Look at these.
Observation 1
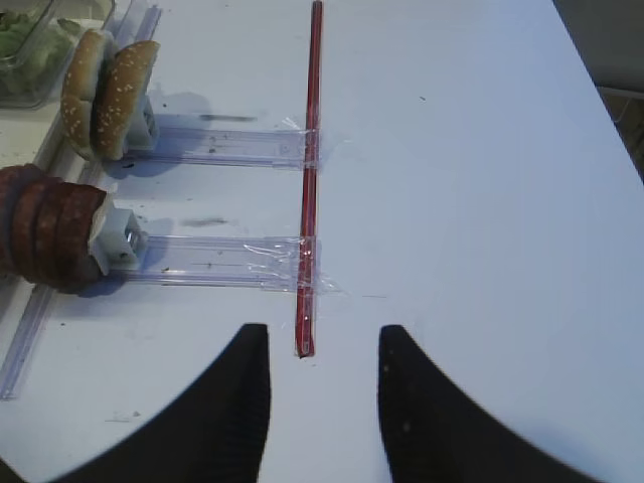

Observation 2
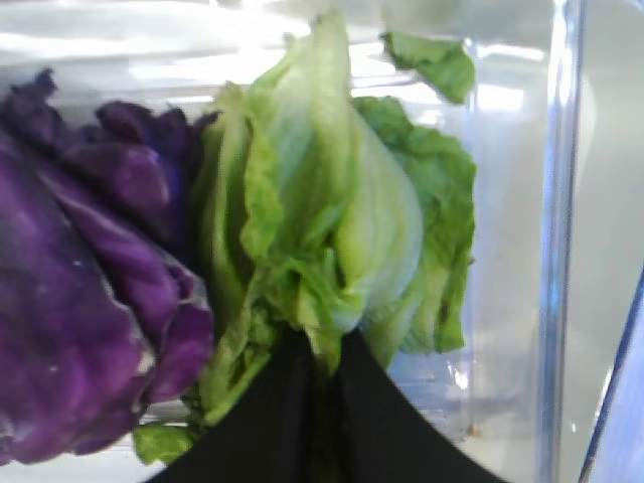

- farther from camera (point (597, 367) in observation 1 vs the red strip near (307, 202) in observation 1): The red strip near (307, 202) in observation 1
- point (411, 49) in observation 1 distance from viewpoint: 49.4 centimeters
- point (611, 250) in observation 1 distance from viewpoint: 35.5 centimeters
